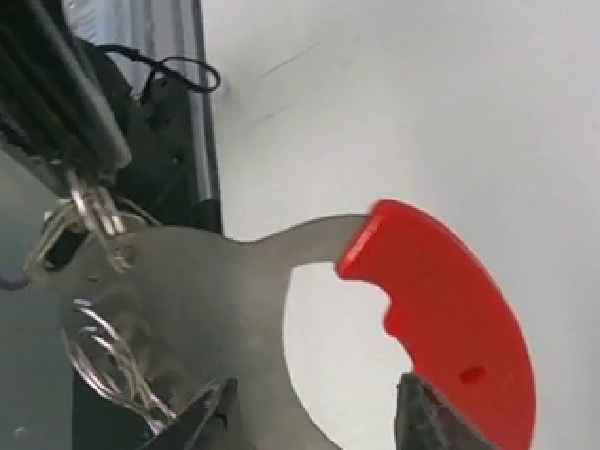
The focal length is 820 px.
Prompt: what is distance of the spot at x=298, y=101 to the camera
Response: 57.7 centimeters.

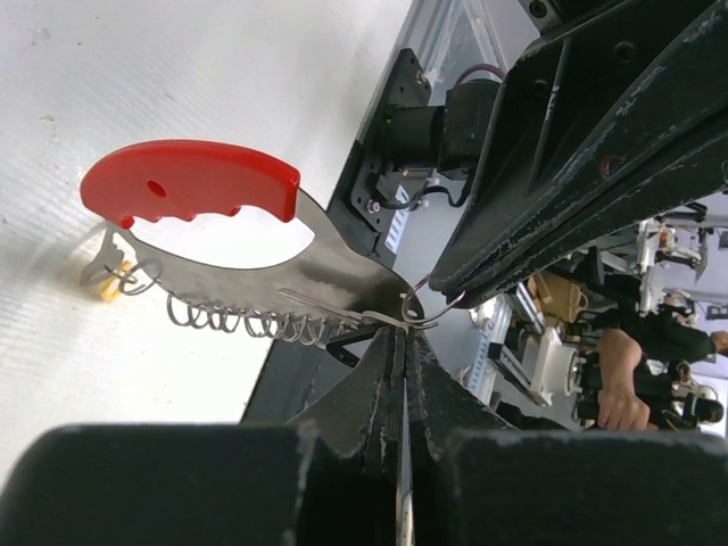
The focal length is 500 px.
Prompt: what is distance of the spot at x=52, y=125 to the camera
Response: 27.3 centimeters.

